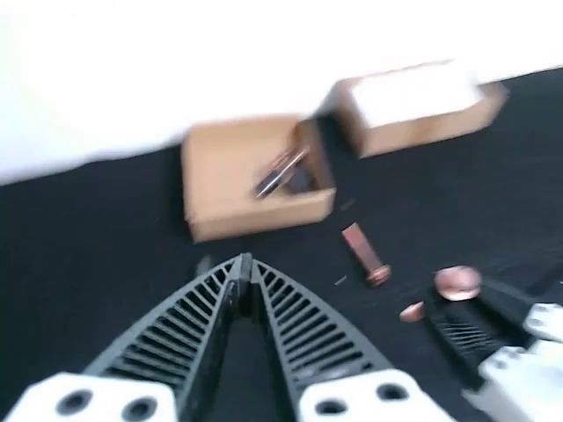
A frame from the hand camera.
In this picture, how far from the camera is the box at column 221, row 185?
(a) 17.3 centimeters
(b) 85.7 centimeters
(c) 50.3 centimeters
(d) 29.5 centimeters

c

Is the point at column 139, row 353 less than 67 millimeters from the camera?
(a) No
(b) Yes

a

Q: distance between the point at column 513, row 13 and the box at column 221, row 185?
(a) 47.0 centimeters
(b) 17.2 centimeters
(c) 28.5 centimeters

a

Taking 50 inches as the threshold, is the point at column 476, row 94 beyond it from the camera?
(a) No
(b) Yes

a

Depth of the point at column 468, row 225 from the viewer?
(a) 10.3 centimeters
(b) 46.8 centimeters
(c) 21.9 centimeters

b

